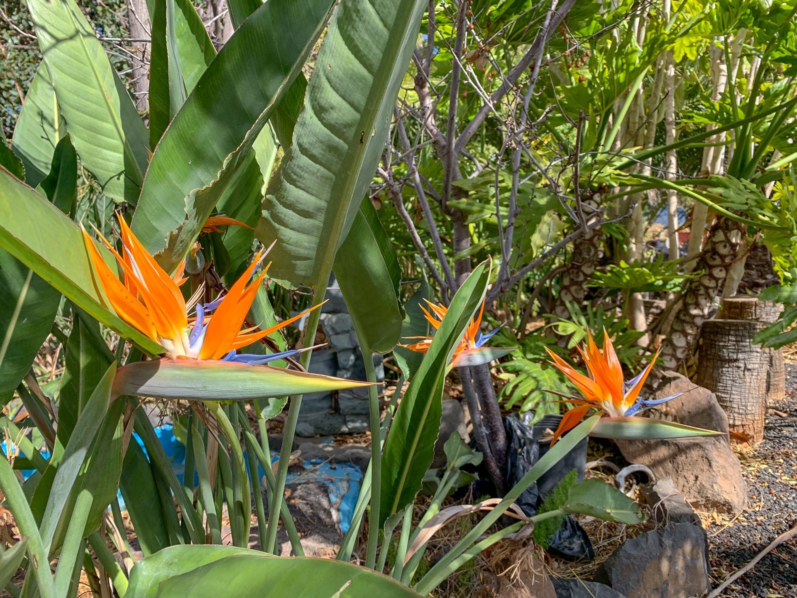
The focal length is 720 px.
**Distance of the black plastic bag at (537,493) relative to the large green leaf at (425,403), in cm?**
Measured in 3D, the distance from the large green leaf at (425,403) to the black plastic bag at (537,493) is 55.2 centimetres.

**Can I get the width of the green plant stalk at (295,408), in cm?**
Measured across, the green plant stalk at (295,408) comes to 1.0 centimetres.

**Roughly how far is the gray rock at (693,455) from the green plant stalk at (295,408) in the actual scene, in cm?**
Measured in 3D, the distance from the gray rock at (693,455) to the green plant stalk at (295,408) is 90.8 centimetres.

